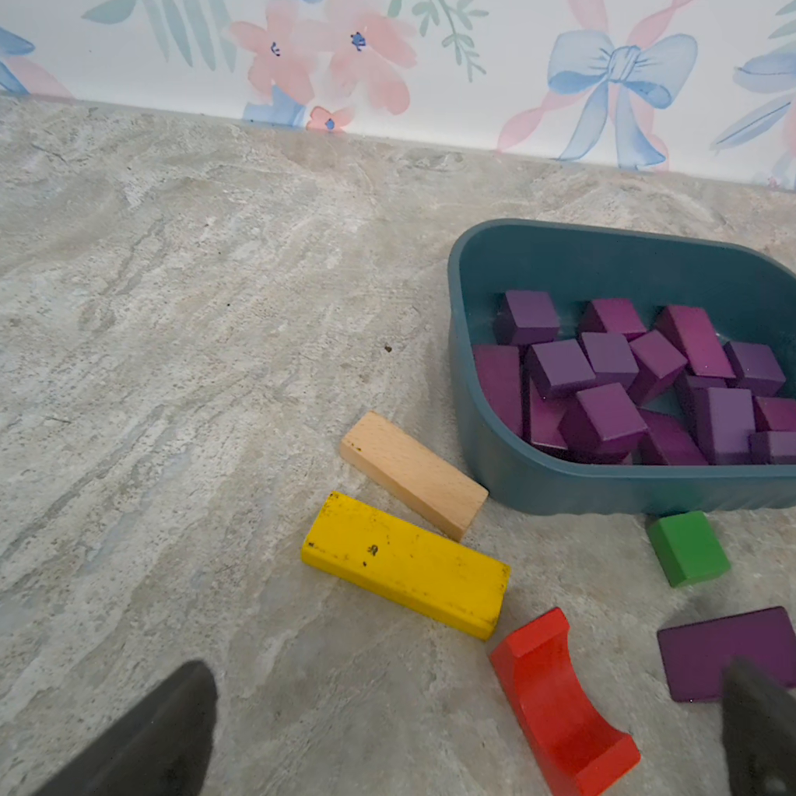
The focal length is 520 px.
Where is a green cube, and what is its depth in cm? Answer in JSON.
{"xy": [685, 544], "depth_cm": 26.6}
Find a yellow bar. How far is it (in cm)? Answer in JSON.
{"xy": [374, 551], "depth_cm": 23.0}
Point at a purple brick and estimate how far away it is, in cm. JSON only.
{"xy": [701, 648], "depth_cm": 23.3}
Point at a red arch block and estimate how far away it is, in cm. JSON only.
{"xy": [587, 755], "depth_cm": 19.3}
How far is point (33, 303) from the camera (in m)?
0.28
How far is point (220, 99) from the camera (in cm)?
44.1
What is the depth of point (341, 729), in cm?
20.2
